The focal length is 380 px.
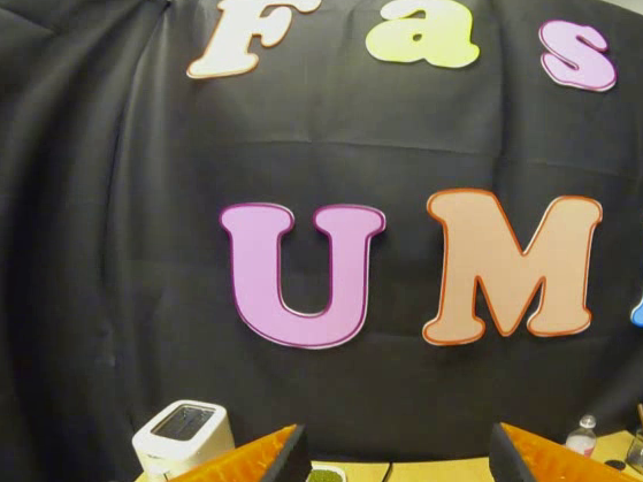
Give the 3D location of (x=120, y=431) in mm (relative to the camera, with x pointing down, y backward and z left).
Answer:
(497, -683, 527)

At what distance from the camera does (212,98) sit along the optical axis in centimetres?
69.5

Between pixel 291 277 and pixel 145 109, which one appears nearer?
pixel 291 277

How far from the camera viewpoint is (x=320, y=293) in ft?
2.105

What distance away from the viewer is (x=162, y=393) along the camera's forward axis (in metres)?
0.737

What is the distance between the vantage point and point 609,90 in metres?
0.512

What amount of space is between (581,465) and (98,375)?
902 mm

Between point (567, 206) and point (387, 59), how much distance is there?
45.6 centimetres

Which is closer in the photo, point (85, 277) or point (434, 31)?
point (434, 31)

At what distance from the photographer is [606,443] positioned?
513mm

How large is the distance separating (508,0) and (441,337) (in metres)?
0.826

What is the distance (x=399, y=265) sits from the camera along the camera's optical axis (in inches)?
23.67

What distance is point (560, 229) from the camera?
20.83 inches

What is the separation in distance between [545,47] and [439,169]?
1.313 ft

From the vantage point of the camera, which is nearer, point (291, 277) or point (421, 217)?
point (421, 217)

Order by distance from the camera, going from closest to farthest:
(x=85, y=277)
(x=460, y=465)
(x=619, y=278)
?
(x=619, y=278)
(x=460, y=465)
(x=85, y=277)

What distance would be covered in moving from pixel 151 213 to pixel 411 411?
27.26 inches

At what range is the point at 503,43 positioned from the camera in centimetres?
56.6

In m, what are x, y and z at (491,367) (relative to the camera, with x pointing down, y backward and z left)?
(0.264, -0.581, -0.304)

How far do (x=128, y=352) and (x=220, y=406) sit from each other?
249 millimetres

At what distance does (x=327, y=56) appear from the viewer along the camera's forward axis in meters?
0.643

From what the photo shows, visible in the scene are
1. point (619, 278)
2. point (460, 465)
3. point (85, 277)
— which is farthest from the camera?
point (85, 277)

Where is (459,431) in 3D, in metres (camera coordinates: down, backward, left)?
(0.440, -0.609, -0.261)
